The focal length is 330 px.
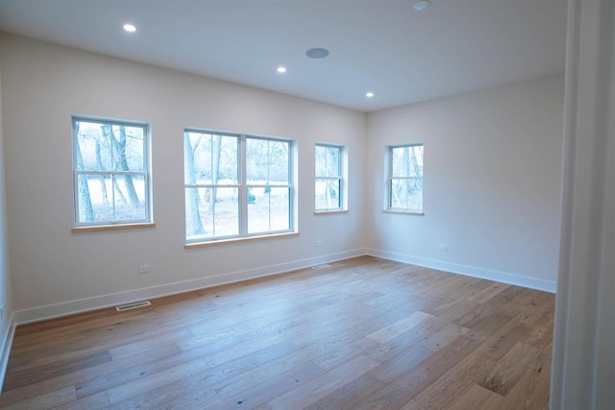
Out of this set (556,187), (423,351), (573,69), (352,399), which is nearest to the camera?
(573,69)

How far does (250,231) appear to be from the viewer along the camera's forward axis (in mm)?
4820

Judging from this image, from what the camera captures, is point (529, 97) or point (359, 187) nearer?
point (529, 97)

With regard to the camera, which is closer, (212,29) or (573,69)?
(573,69)

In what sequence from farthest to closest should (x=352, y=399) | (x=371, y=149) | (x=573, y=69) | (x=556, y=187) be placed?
(x=371, y=149), (x=556, y=187), (x=352, y=399), (x=573, y=69)

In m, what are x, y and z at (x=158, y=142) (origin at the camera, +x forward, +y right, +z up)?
(3.88, -1.75, 0.73)

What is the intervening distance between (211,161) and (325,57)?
200 cm

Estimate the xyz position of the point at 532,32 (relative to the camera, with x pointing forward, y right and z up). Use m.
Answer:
(2.99, 2.03, 1.56)

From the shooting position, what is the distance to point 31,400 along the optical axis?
2.11m

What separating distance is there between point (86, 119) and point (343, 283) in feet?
11.9

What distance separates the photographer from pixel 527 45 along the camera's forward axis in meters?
3.28

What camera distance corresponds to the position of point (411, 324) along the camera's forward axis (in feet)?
10.6

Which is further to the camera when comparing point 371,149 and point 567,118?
point 371,149

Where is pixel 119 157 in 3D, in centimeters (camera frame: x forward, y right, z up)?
(375, -213, 53)

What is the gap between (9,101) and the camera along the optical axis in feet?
10.0

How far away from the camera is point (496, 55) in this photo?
3.52 m

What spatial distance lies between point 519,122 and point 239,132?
12.3 ft

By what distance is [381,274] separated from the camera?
499 centimetres

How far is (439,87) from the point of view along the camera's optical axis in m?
4.66

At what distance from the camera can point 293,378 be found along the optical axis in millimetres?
2342

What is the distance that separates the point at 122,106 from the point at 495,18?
3.74m

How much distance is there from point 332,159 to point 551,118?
3.19 m

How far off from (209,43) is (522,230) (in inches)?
175
